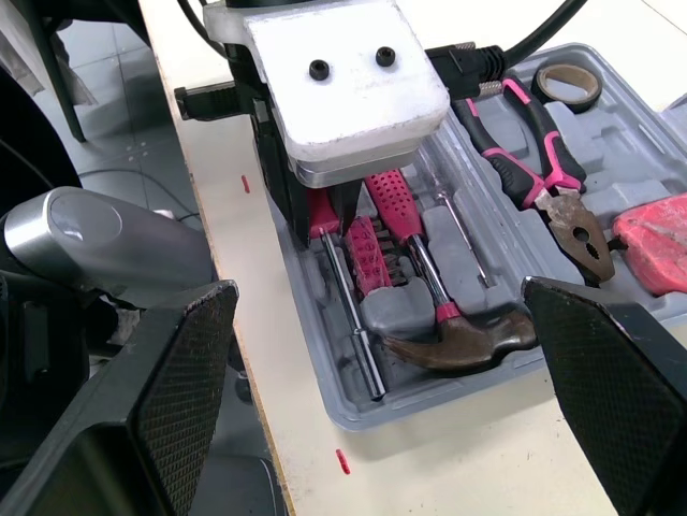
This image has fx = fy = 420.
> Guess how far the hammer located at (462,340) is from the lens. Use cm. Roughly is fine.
about 21 centimeters
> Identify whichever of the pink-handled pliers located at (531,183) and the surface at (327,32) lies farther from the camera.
the pink-handled pliers located at (531,183)
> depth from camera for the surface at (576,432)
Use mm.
about 81 millimeters
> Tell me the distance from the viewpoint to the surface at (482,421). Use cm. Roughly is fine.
about 20 centimeters
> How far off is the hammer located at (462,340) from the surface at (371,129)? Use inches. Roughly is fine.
about 5 inches
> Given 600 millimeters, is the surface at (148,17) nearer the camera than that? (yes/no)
yes
